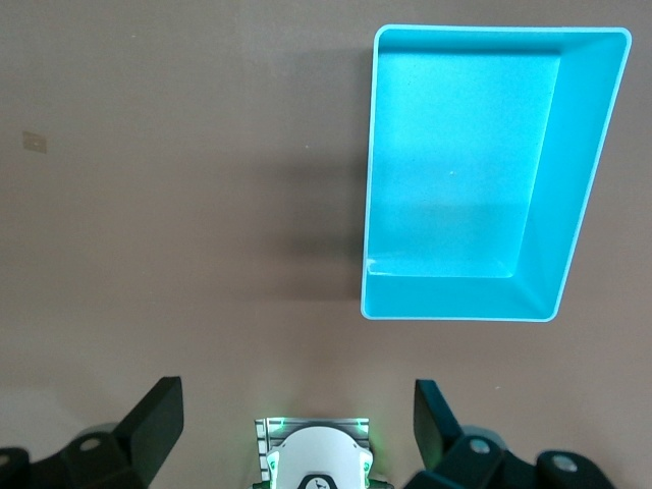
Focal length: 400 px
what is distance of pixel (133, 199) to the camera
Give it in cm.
approximately 53.4 cm

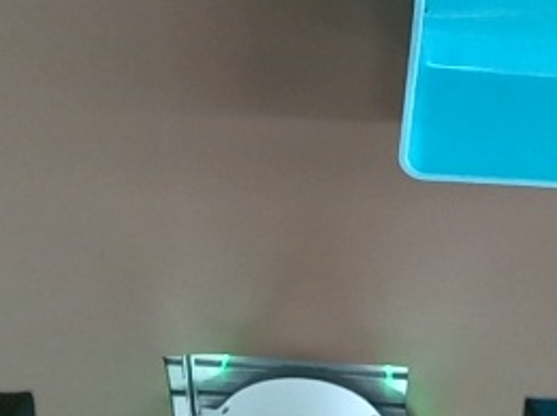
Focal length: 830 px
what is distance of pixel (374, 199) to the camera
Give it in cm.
approximately 56.4 cm

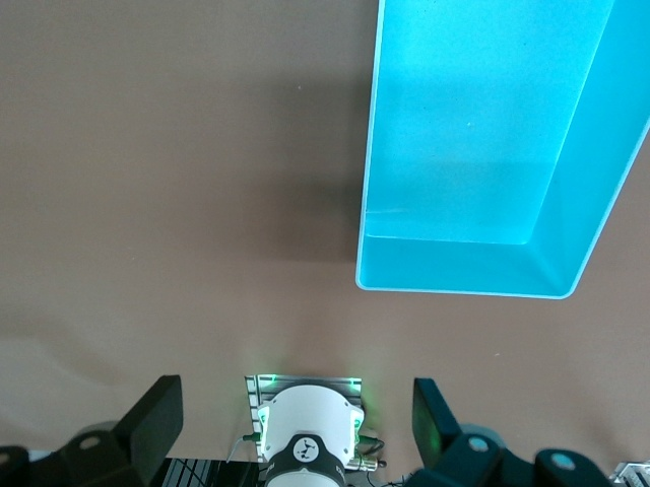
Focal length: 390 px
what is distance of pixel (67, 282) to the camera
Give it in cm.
approximately 57.4 cm

